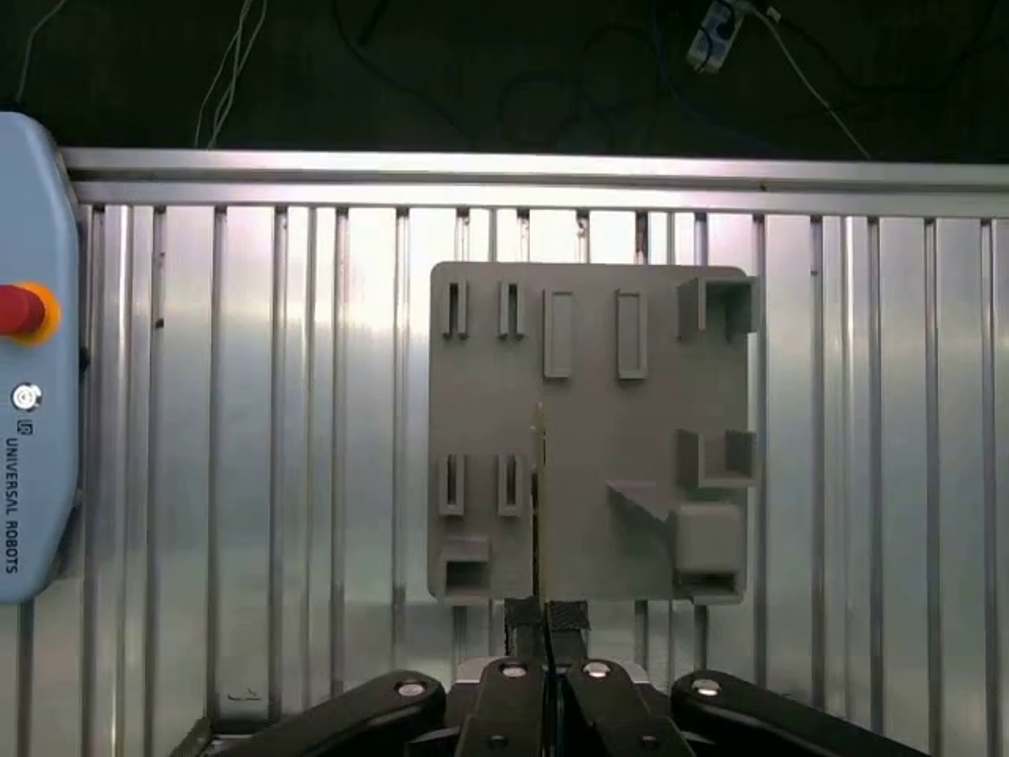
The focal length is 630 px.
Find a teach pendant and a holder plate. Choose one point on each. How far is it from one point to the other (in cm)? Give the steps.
Teach pendant: at (33, 347), depth ≈ 36.7 cm
Holder plate: at (593, 442), depth ≈ 40.4 cm
Gap in the image plane ≈ 34.3 cm
Depth gap = 40.4 - 36.7 = 3.7 cm
Straight-line distance = sqrt(gap in the image plane^2 + depth gap^2) = sqrt(34.3^2 + 3.7^2) = 34.5 cm
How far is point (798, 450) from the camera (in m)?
0.415
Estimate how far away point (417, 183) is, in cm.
42.0
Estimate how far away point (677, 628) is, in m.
0.409
